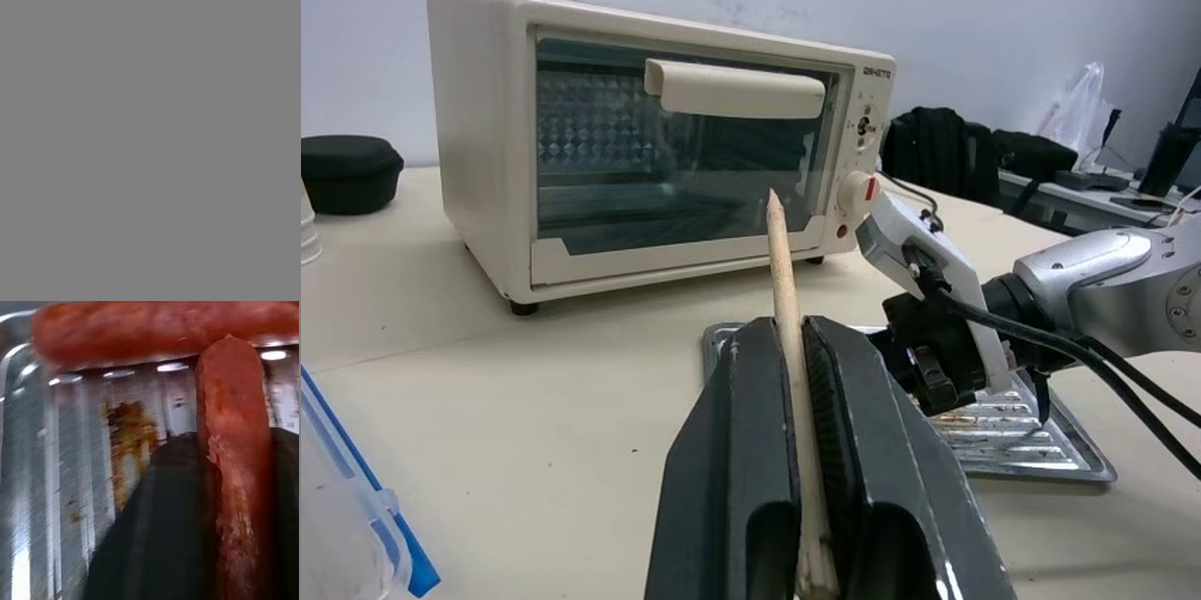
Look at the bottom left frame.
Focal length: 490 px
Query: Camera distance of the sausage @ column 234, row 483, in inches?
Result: Estimated at 3.2 in.
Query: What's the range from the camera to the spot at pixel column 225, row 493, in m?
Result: It's about 0.082 m away.
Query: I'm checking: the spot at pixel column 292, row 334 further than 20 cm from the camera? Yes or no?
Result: no
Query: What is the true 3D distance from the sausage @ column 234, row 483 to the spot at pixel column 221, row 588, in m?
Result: Roughly 0.017 m in a straight line.
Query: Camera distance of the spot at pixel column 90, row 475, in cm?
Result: Approximately 11.8 cm.
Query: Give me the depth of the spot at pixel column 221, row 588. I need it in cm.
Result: 7.7 cm from the camera.
